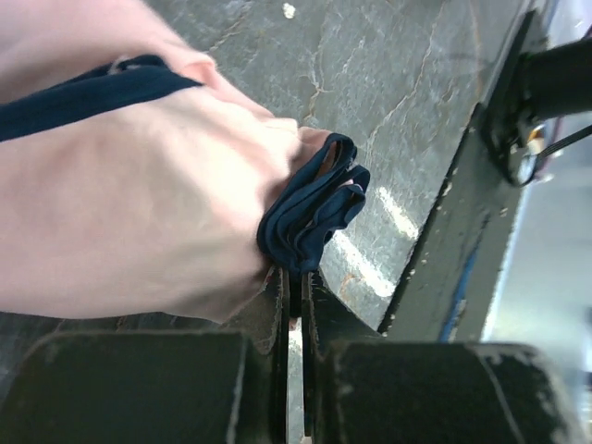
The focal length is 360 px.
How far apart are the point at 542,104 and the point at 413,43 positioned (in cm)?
17.2

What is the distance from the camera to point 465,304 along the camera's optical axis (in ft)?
0.882

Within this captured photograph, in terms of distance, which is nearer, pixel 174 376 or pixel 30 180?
pixel 174 376

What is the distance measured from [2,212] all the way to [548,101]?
1.267 ft

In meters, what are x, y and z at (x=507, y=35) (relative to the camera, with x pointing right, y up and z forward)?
(0.197, 0.179, 0.342)

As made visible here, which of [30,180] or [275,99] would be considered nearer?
[30,180]

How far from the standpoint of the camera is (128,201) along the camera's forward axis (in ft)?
0.335

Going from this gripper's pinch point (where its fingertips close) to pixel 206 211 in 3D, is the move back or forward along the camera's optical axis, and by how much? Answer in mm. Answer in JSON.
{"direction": "back", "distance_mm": 35}

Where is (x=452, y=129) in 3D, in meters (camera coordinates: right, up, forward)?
(0.112, 0.070, 0.266)

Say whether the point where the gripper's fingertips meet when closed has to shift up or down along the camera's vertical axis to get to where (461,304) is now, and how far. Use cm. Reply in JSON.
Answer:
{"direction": "down", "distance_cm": 4.1}

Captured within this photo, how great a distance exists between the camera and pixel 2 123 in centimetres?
8.4

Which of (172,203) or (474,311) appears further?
(474,311)

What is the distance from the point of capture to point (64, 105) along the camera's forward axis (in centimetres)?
9.0

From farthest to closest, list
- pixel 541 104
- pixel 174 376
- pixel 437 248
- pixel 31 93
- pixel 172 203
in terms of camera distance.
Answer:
1. pixel 541 104
2. pixel 437 248
3. pixel 172 203
4. pixel 31 93
5. pixel 174 376

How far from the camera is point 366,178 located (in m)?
0.155

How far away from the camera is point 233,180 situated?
12.1 centimetres

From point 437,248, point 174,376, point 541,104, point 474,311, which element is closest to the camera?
point 174,376

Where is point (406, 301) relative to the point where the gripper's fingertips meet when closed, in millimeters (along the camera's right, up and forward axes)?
(66, -29, 72)

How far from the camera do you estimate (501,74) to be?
12.87 inches

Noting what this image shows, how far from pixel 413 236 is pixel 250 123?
14.4 centimetres

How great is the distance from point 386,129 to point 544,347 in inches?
13.62

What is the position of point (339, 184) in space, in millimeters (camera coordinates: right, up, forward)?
(15, 15, 143)

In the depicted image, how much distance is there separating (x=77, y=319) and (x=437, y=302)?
0.214m

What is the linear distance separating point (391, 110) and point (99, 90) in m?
0.164

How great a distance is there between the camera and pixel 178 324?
126 millimetres

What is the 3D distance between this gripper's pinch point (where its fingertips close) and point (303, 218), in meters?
0.024

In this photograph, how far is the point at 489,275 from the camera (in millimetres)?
298
